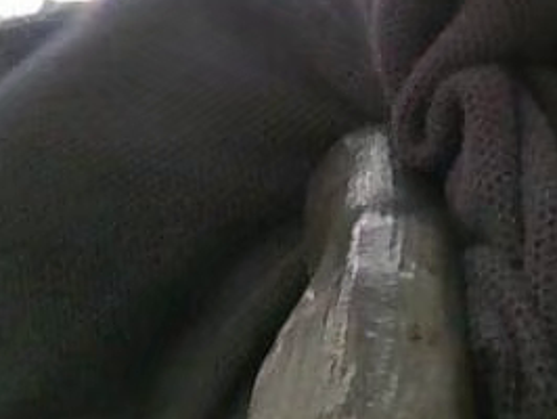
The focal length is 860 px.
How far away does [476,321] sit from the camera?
2.54 inches

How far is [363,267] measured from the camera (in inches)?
2.65

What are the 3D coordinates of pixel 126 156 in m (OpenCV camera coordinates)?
(-0.017, -0.006, 0.101)

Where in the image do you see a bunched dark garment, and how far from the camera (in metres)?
(45, 296), 0.099 metres

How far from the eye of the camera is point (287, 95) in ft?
0.325

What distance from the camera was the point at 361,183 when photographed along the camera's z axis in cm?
7.8

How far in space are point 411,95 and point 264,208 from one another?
0.025m

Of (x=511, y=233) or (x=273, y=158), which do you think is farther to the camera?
(x=273, y=158)

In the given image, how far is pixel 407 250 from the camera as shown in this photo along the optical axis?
0.223 feet

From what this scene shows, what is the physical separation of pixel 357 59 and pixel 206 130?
0.063ft

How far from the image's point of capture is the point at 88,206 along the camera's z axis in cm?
10.0

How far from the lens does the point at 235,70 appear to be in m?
0.103

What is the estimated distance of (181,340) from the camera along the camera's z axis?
0.096 meters

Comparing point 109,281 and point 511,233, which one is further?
point 109,281

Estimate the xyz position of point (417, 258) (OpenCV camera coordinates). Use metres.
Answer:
(0.011, 0.004, 0.067)
